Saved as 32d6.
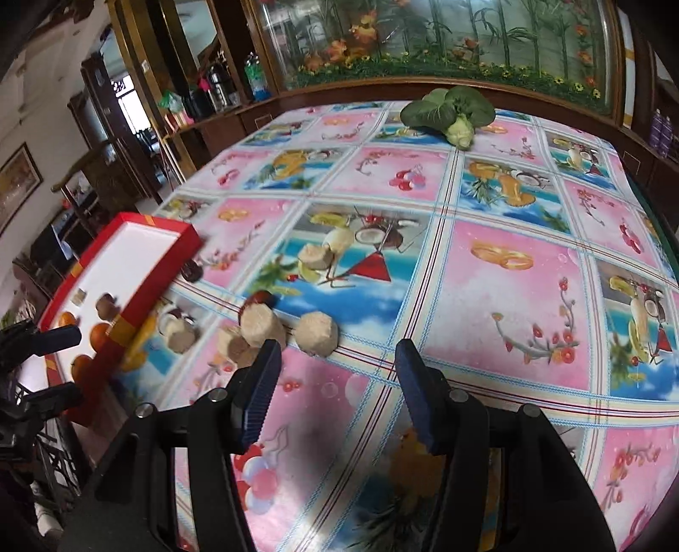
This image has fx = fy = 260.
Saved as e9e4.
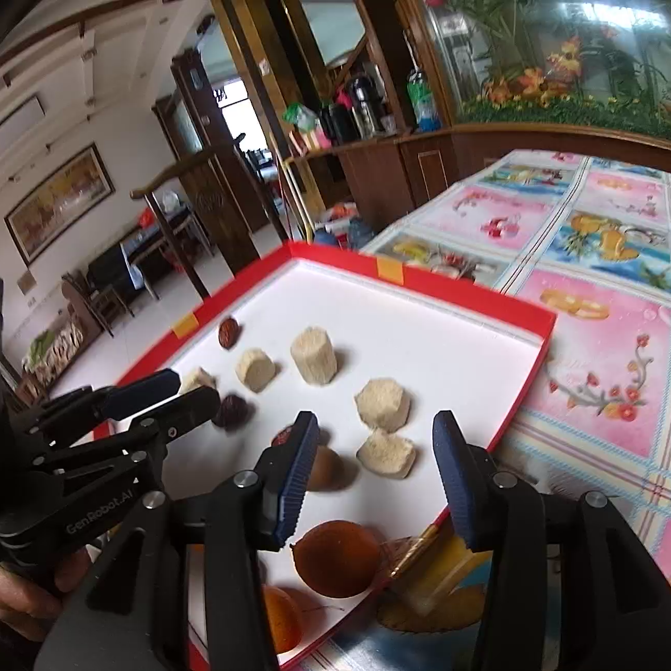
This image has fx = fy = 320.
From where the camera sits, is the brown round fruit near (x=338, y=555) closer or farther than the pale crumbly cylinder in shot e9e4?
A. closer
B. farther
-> A
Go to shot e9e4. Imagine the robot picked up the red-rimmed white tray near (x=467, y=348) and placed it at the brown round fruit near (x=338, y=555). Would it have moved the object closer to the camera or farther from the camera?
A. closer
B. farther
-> A
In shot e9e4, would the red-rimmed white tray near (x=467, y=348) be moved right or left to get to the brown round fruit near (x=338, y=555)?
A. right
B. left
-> B
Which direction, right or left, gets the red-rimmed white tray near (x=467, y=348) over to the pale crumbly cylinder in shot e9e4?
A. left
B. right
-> A
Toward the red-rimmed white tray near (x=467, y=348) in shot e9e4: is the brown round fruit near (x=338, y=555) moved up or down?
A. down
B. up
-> B
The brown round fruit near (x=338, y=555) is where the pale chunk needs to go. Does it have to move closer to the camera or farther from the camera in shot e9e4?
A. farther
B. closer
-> B
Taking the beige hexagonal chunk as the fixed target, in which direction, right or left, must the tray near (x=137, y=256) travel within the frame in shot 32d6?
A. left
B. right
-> B
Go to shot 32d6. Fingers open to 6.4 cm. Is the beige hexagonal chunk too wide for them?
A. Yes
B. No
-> B
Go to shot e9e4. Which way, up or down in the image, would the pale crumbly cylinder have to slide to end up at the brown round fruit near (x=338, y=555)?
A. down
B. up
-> A
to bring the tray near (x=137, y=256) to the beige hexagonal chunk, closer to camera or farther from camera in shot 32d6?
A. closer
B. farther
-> A
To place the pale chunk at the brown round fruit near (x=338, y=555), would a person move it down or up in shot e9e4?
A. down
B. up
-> A
